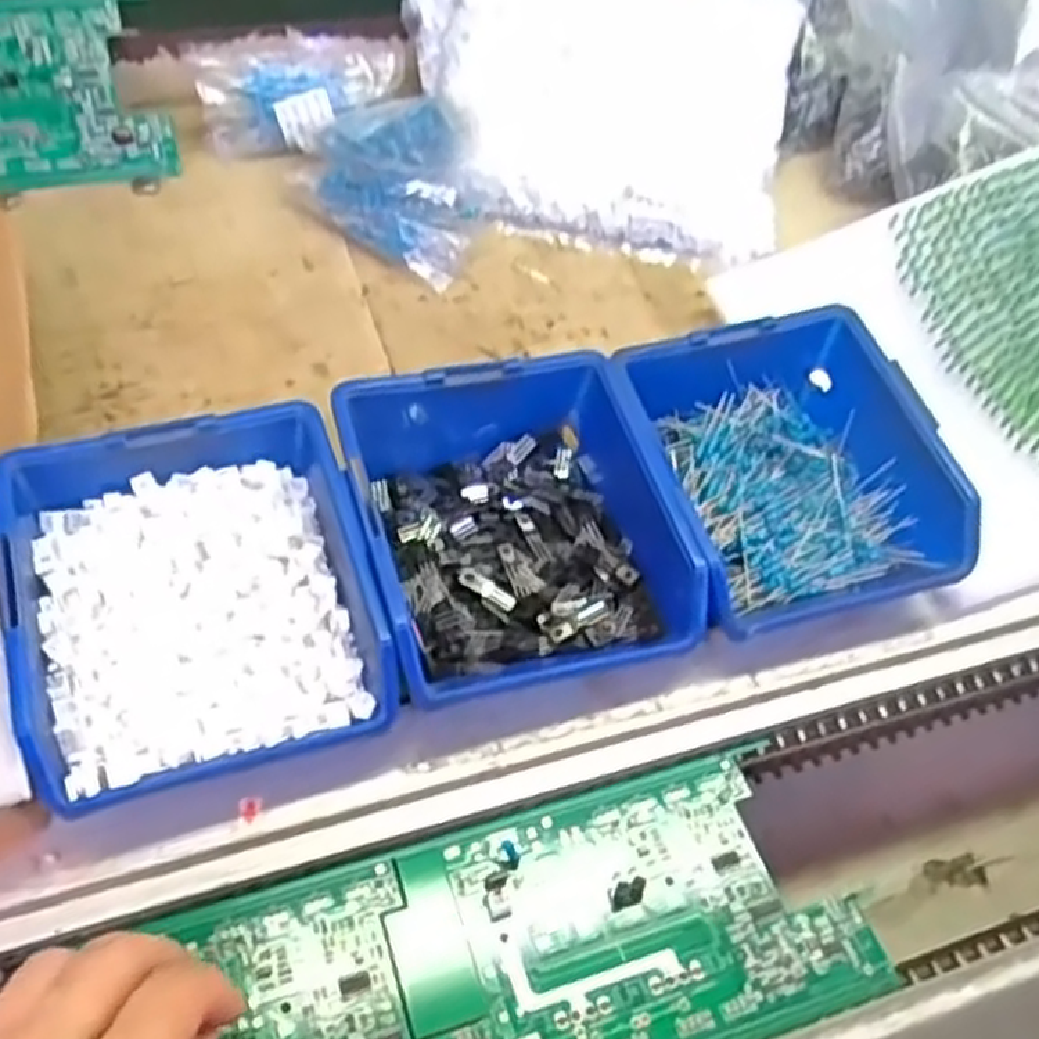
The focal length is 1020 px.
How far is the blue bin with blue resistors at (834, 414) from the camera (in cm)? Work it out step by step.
Edge pixels: (676, 509), (943, 441)
Actual span ~ 11.5 cm
Apparent span = sqrt((943 - 676)**2 + (509 - 441)**2) = 276 px
Distance from the camera = focal length * actual span / apparent span = 1020 * 11.5 / 276 = 42.5 cm
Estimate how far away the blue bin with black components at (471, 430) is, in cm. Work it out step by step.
Edge pixels: (485, 362), (562, 677)
Actual span ~ 12.8 cm
Apparent span = sqrt((562 - 485)**2 + (677 - 362)**2) = 324 px
Distance from the camera = focal length * actual span / apparent span = 1020 * 12.8 / 324 = 40.3 cm
